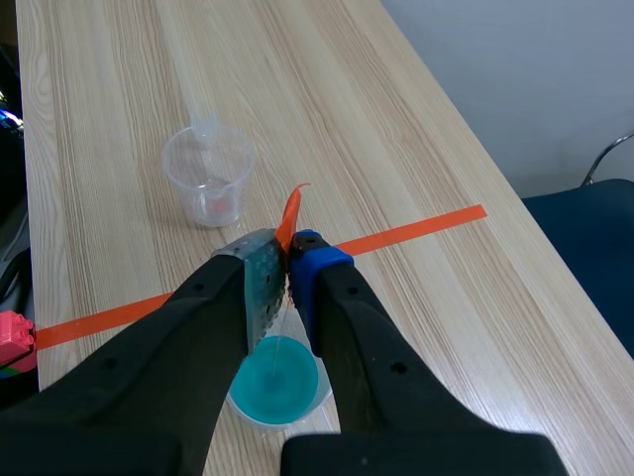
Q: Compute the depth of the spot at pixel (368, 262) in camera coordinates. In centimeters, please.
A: The depth is 45.9 cm.
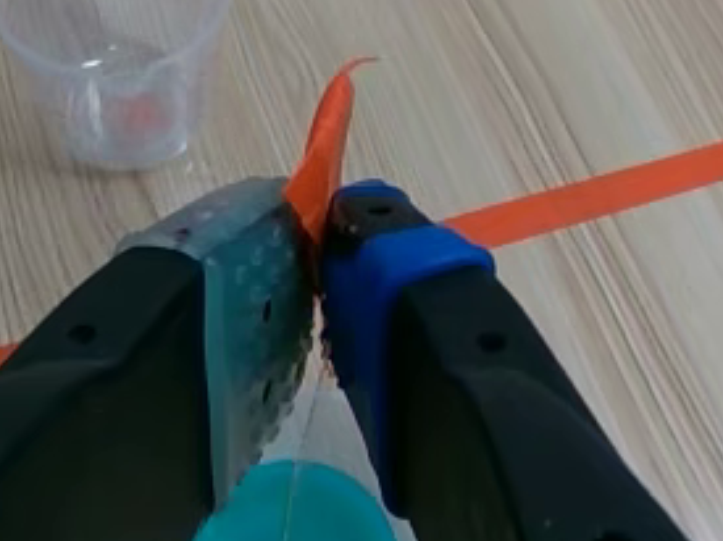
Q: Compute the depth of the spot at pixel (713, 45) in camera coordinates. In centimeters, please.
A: The depth is 51.5 cm.
